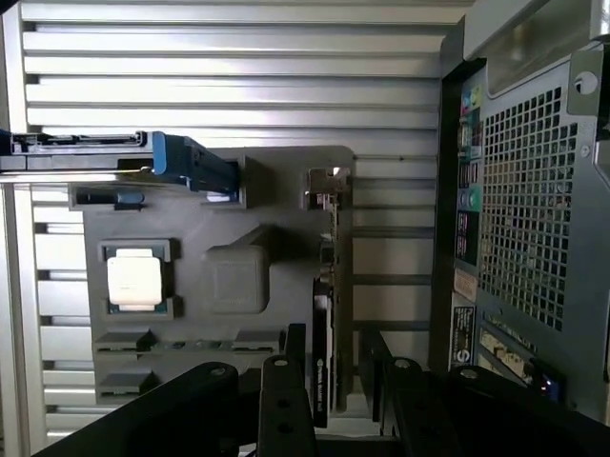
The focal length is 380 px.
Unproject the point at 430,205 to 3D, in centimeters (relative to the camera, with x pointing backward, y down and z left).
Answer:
(-30.4, -2.3, -10.2)

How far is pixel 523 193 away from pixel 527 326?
0.069 metres

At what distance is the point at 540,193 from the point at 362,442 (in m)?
0.159

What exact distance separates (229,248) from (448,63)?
21.3cm

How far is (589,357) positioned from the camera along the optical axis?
149 millimetres

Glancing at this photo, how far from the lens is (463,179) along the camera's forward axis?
27.5 cm

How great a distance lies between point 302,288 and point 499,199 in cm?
15.8

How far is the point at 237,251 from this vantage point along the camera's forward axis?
163 millimetres

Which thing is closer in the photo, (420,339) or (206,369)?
(206,369)

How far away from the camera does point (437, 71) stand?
293mm

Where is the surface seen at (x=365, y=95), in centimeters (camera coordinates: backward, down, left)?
(-29.7, -10.9, -4.9)

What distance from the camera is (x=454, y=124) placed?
278 mm

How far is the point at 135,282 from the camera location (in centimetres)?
29.1

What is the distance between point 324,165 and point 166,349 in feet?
0.625

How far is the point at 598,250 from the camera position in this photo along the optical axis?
5.69 inches

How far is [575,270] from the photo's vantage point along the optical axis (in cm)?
15.7

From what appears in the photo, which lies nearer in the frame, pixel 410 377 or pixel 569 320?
pixel 410 377

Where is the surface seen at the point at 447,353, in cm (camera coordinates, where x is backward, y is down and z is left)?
(-29.9, 9.7, -11.5)

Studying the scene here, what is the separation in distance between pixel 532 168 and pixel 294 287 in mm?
186

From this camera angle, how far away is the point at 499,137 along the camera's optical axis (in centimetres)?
22.2

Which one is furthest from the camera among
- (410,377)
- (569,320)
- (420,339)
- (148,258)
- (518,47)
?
(420,339)

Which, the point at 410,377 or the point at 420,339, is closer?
the point at 410,377

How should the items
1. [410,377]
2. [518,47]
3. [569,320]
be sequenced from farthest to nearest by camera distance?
1. [518,47]
2. [569,320]
3. [410,377]
